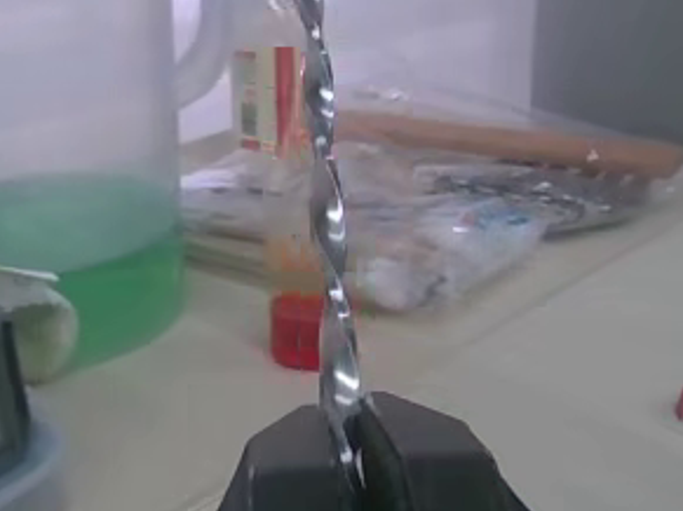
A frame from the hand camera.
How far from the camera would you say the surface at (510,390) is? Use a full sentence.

The range from the camera to the surface at (510,390) is 17.2 inches.

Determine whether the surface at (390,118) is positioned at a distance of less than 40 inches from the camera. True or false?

true

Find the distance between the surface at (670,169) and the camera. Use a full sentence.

In this image, the depth of the surface at (670,169) is roughly 24.8 inches.

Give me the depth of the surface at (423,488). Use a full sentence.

The distance from the camera to the surface at (423,488) is 2.8 inches.

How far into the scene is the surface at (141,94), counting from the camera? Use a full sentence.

The z-distance from the camera to the surface at (141,94) is 17.7 inches.

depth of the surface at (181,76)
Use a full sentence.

The z-distance from the camera to the surface at (181,76) is 18.8 inches.

